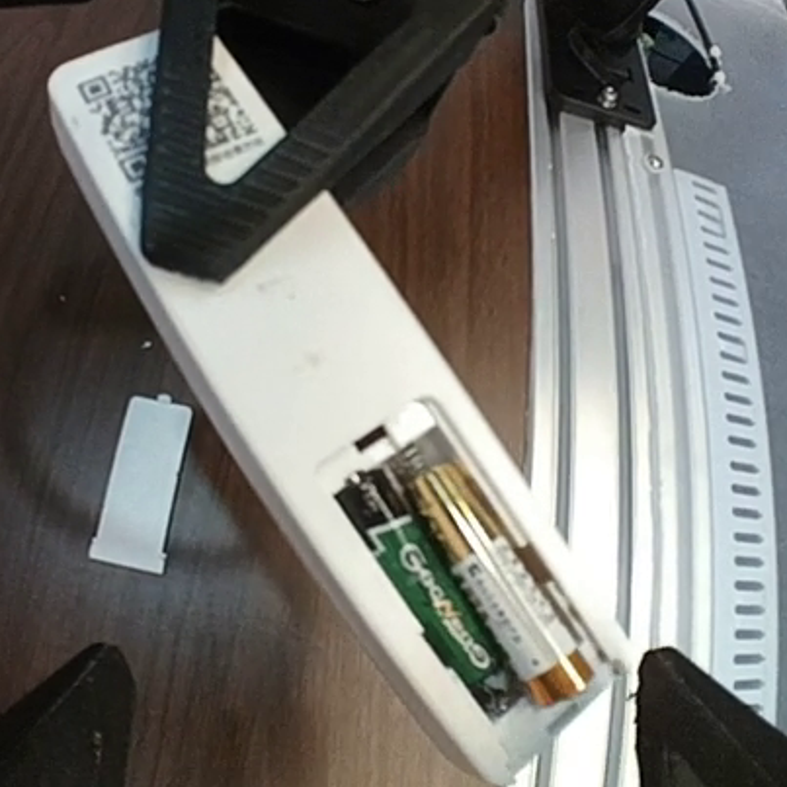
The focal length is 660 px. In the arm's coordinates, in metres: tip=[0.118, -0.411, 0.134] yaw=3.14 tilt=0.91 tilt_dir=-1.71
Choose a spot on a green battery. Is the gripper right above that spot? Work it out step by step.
Green battery: pixel (373, 504)
Going straight down, the gripper lands at: (382, 690)
Error right in the image ≈ -0.003 m
Error up in the image ≈ 0.028 m
Image right, in the arm's axes = (cos(yaw), sin(yaw)) = (cos(3.14), sin(3.14)) = (-1.000, 0.002)
Image up, in the arm's axes = (-sin(yaw), cos(yaw)) = (-0.002, -1.000)
Move = error right * image right + error up * image up = -0.003 * (-1.000, 0.002) + 0.028 * (-0.002, -1.000) = (0.003, -0.028) m
Goal = tip + move = (0.118, -0.411) + (0.003, -0.028) = (0.121, -0.439) m
Length of the move = sqrt(0.003^2 + (-0.028)^2) = 0.028 m
Lined up (within 0.02 m)? 0.028 >= 0.02, so no
